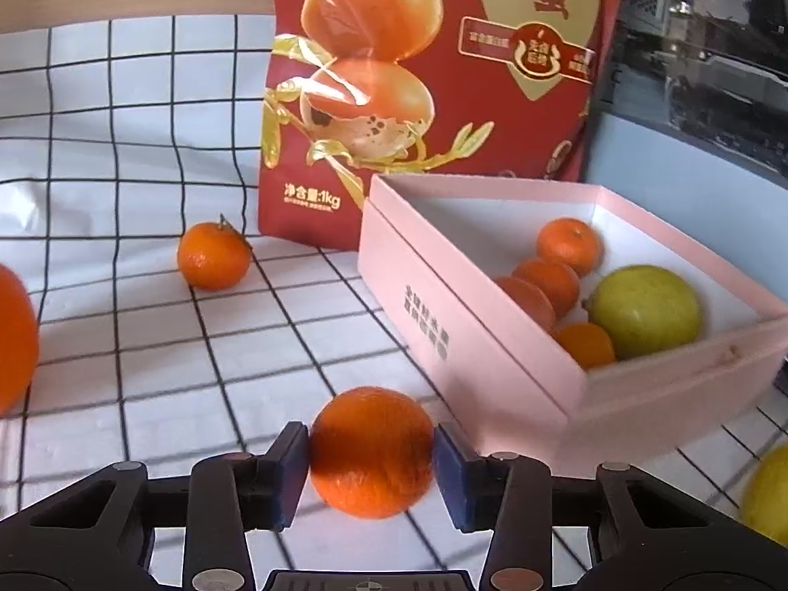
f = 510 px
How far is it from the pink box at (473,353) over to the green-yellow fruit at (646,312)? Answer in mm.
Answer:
115 mm
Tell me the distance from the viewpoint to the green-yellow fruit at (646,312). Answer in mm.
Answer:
244 mm
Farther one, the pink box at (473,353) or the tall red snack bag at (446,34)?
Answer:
the tall red snack bag
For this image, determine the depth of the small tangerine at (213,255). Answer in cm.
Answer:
29 cm
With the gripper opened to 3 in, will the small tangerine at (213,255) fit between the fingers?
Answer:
yes
